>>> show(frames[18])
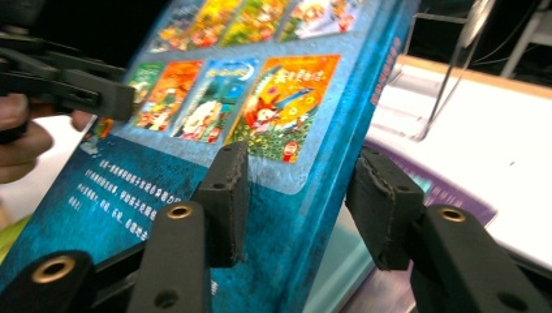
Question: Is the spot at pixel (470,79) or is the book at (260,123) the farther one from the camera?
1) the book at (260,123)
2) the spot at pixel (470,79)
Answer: 2)

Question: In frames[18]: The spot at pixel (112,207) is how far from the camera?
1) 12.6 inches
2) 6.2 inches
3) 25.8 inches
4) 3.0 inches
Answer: 2)

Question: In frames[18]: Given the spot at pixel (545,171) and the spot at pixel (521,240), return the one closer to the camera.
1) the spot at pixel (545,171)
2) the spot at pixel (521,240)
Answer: 2)

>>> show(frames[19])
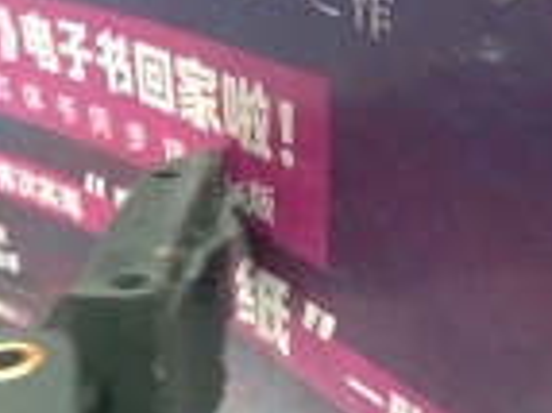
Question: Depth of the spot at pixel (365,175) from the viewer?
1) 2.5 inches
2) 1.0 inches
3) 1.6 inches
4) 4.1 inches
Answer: 4)

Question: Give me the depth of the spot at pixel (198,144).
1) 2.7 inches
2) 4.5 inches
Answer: 2)

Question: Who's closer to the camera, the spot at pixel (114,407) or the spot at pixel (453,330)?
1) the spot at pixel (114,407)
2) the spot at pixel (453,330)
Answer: 1)

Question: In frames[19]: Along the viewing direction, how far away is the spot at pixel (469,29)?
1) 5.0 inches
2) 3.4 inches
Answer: 2)

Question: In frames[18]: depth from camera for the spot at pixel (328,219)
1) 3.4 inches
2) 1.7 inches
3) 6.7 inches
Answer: 1)

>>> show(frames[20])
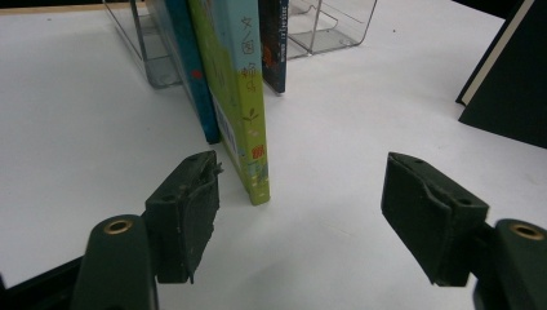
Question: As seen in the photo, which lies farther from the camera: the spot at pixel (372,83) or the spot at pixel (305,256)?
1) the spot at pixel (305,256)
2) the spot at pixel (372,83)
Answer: 2)

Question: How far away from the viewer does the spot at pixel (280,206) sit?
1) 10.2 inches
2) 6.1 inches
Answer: 2)

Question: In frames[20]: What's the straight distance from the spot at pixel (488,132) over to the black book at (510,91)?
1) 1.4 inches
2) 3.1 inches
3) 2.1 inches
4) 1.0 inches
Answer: 1)

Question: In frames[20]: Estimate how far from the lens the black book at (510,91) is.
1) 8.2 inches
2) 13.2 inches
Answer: 1)

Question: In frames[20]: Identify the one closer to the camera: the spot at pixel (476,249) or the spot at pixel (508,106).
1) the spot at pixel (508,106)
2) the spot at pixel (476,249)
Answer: 2)

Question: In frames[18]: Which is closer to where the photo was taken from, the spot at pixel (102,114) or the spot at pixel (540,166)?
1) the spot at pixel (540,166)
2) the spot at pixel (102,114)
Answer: 2)

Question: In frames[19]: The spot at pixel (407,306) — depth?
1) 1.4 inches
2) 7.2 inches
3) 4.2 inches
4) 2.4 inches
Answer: 3)

